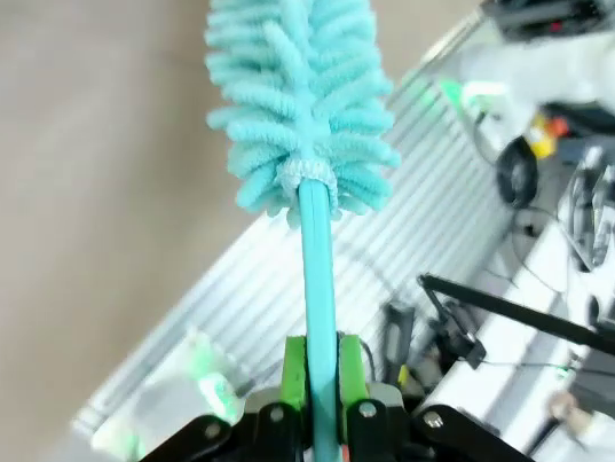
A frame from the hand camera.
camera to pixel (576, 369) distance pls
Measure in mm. Seen from the camera, pixel (576, 369) lies at a depth of 1063mm.
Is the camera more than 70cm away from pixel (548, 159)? Yep.
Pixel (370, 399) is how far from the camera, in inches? The distance between the lens and pixel (370, 399) is 4.2in.
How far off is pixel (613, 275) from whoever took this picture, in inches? Pixel (613, 275) sits 43.3in from the camera.
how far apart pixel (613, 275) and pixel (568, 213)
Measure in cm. Going straight from pixel (613, 275) to pixel (568, 213) covers 50.7cm.
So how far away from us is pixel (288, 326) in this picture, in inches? From where the picture was taken, pixel (288, 326) is about 25.2in away.
